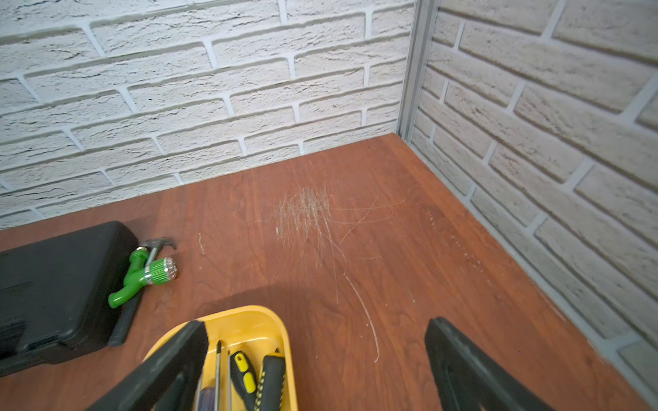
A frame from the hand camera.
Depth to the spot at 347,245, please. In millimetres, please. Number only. 409
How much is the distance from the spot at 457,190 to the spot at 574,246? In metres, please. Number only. 0.203
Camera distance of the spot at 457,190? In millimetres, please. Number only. 473
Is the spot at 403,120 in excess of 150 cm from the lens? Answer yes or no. No.
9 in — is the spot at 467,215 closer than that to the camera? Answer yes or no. No.
